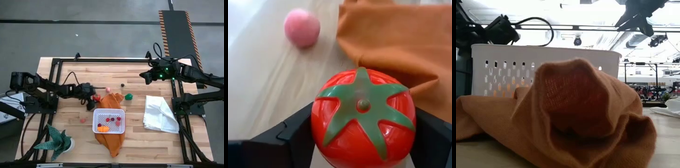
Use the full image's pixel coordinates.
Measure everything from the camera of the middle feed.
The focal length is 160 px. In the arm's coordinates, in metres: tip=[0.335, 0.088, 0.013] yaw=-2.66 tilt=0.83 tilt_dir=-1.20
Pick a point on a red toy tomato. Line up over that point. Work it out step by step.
Red toy tomato: pixel (362, 117)
Where the gripper would land: (362, 110)
Error right in the image ≈ -0.007 m
Error up in the image ≈ -0.014 m
Image right, in the arm's axes = (cos(yaw), sin(yaw)) = (cos(-2.66), sin(-2.66)) = (-0.886, -0.463)
Image up, in the arm's axes = (-sin(yaw), cos(yaw)) = (0.463, -0.886)
Move = error right × image right + error up × image up = -0.007 × (-0.886, -0.463) + (-0.014) × (0.463, -0.886) = (0.000, 0.016) m
New position = tip + move = (0.335, 0.088) + (0.000, 0.016) = (0.335, 0.104) m
Distance to move = √(0.000² + 0.016²) = 0.016 m
Lined up to begin with (within 0.02 m)? 0.016 < 0.02, so yes
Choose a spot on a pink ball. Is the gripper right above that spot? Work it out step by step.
Pink ball: pixel (303, 28)
Where the gripper would land: (362, 110)
Error right in the image ≈ -0.049 m
Error up in the image ≈ 0.073 m
Image right, in the arm's axes = (cos(yaw), sin(yaw)) = (cos(-2.66), sin(-2.66)) = (-0.886, -0.463)
Image up, in the arm's axes = (-sin(yaw), cos(yaw)) = (0.463, -0.886)
Move = error right × image right + error up × image up = -0.049 × (-0.886, -0.463) + 0.073 × (0.463, -0.886) = (0.077, -0.042) m
New position = tip + move = (0.335, 0.088) + (0.077, -0.042) = (0.412, 0.046) m
Distance to move = √(0.077² + (-0.042)²) = 0.088 m
Lined up (within 0.02 m)? 0.088 ≥ 0.02, so no
